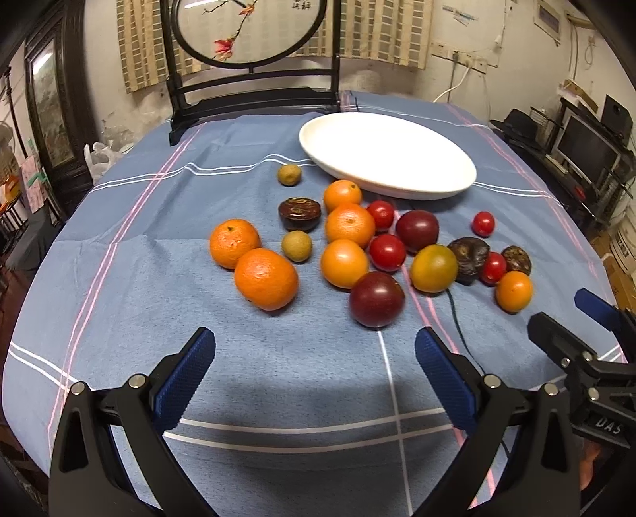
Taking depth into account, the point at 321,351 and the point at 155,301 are 14.6 cm apart.
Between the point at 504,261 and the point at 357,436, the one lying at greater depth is the point at 504,261.
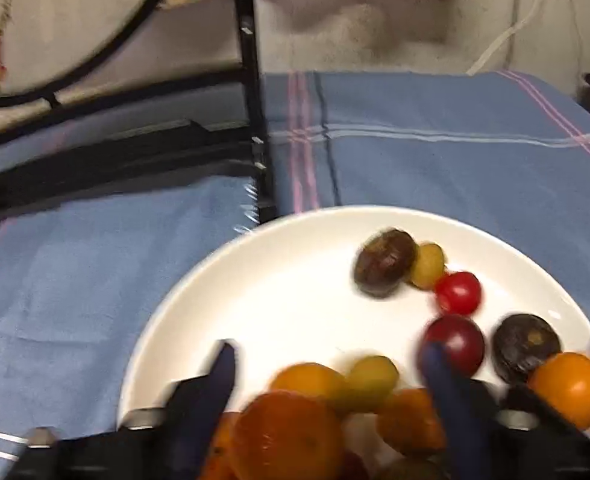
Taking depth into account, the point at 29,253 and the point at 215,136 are 20.1 cm apart.
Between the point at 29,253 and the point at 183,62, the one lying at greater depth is the point at 183,62.
